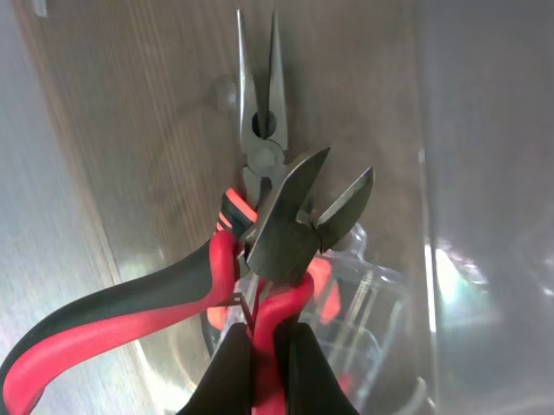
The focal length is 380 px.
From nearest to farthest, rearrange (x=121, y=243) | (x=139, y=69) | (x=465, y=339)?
(x=139, y=69) → (x=121, y=243) → (x=465, y=339)

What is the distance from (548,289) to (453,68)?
0.428ft

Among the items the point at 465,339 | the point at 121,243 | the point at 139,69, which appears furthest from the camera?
the point at 465,339

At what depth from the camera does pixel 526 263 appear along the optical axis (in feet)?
0.653

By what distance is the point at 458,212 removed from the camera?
190mm

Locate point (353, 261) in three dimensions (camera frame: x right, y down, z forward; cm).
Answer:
(3.9, 2.8, 19.4)

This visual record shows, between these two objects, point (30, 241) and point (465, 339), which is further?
point (465, 339)

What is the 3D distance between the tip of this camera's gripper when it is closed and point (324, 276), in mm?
99

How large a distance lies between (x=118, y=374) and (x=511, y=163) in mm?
235

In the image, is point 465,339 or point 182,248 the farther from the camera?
point 465,339

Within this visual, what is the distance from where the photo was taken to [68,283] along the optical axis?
0.190 metres

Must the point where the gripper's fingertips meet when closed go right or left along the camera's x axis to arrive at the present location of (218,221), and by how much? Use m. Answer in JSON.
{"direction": "left", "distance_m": 0.025}

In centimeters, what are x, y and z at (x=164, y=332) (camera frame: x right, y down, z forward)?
(-6.1, 6.7, 20.0)

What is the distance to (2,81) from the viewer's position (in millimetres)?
163

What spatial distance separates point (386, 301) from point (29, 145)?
194 millimetres

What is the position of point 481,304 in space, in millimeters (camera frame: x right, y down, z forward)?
(110, 53, 204)

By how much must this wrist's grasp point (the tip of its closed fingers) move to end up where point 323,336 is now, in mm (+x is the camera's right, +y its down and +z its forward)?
(28, 35, 109)

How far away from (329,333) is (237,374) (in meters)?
0.146

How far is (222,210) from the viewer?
173 millimetres

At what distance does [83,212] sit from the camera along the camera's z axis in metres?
0.181

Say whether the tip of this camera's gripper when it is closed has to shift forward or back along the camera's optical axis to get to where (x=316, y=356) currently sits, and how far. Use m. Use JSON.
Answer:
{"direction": "back", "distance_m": 0.021}

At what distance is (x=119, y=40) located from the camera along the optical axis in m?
0.161

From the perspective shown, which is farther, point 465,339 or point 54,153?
point 465,339

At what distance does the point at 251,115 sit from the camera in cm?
16.0

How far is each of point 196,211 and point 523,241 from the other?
0.168 meters

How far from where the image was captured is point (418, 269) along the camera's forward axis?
197 mm

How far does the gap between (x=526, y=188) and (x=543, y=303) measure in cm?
6.7
